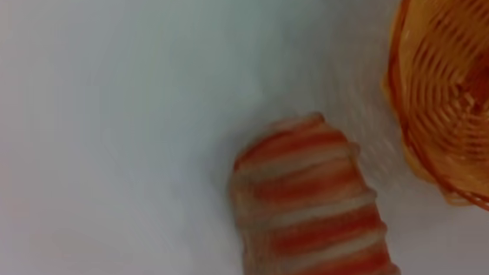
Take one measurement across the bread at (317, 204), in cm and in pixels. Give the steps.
Physical size ≈ 6.2 cm
Opposite edges: (234, 220), (375, 193)
Size in the image = √((375 − 234)² + (220 − 193)²) = 144 px
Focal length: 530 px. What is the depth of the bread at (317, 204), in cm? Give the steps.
Depth = focal length × physical size / size in the image = 530 × 6.2 / 144 = 22.8 cm
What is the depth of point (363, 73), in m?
0.273
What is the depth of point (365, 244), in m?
0.216
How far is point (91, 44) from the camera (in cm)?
25.1
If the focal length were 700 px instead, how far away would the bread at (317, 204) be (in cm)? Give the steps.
Depth = focal length × physical size / size in the image = 700 × 6.2 / 144 = 30.1 cm
